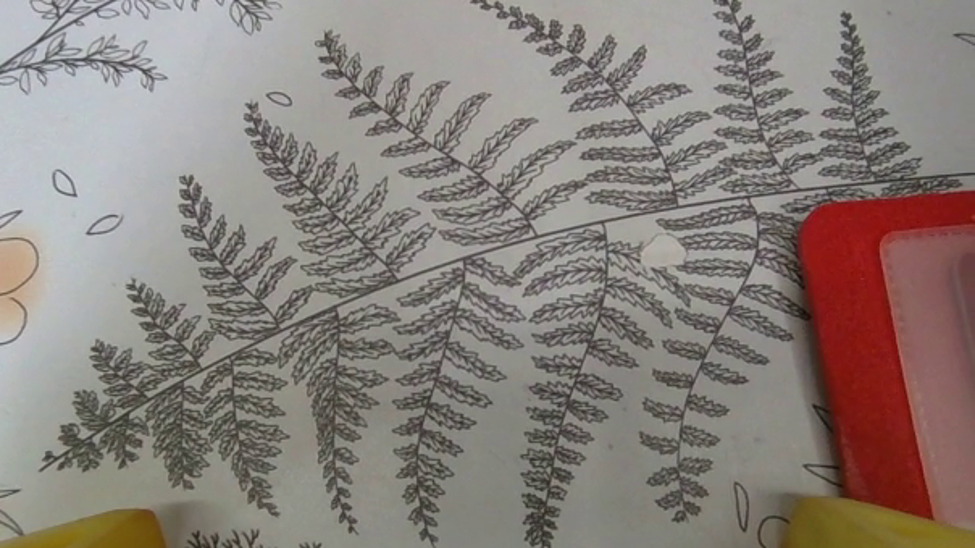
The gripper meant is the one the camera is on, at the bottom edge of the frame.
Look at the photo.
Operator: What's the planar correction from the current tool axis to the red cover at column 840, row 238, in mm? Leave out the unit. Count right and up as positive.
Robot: 57, 38
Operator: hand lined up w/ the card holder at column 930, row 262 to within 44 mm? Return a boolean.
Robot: False
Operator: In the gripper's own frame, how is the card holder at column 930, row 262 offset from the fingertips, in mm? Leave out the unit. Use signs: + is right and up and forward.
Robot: 71, 35, 22
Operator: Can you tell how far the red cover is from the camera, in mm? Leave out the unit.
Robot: 98
